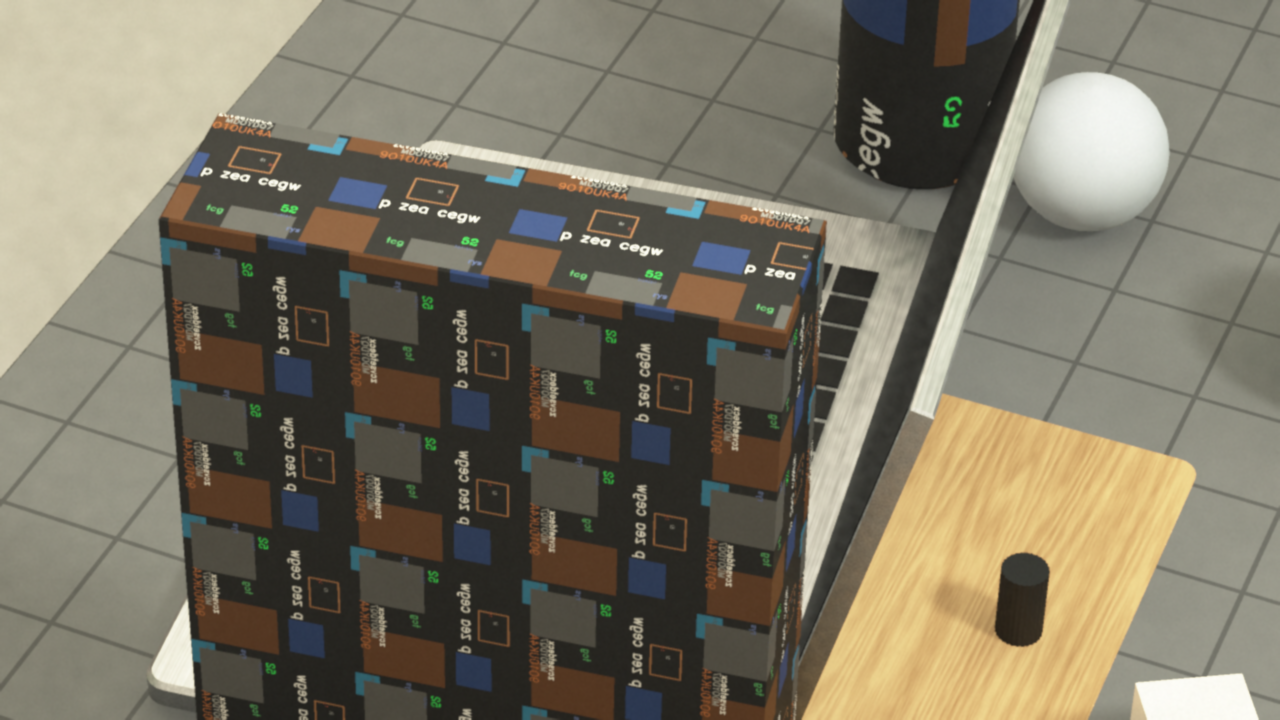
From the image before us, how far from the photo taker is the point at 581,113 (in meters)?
1.70

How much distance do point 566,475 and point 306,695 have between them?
5.79 inches

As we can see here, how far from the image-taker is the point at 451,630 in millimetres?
1257

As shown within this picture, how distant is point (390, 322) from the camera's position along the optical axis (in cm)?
117.9

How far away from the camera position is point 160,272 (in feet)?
5.28

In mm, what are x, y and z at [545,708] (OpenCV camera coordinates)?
(-30, 111, 1269)

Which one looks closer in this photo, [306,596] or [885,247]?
[306,596]

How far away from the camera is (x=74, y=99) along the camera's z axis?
10.080ft

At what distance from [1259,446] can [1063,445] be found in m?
0.08

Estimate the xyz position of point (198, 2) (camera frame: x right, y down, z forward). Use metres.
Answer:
(-0.352, -0.285, 3.172)

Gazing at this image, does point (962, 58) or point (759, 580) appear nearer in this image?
point (759, 580)

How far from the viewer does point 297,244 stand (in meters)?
1.17

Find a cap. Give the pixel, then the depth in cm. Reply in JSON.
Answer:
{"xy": [1022, 599], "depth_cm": 144.1}

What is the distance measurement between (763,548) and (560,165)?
0.48 m

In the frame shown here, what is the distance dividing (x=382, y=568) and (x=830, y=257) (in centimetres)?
40.7

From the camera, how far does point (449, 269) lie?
116.1cm

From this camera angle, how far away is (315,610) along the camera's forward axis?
126.7 centimetres

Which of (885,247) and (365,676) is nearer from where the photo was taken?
(365,676)
